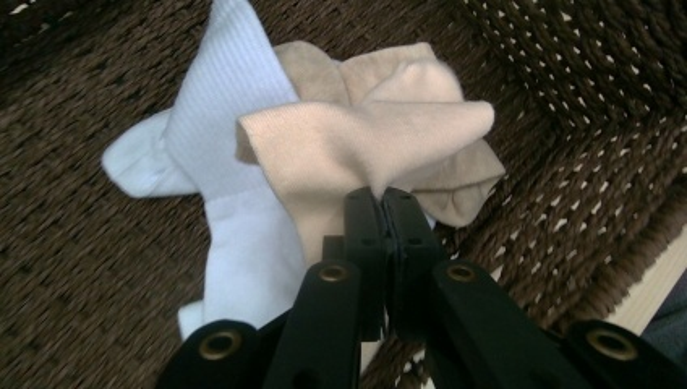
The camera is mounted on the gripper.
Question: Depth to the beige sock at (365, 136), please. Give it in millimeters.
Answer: The camera is 118 mm from the beige sock at (365, 136).

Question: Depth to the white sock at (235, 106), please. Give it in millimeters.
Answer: The camera is 169 mm from the white sock at (235, 106).

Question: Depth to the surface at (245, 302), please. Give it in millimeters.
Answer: The camera is 180 mm from the surface at (245, 302).

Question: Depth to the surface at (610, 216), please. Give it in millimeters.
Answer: The camera is 152 mm from the surface at (610, 216).

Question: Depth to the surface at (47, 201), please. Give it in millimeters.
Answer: The camera is 180 mm from the surface at (47, 201).

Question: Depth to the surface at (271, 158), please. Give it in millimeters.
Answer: The camera is 110 mm from the surface at (271, 158).

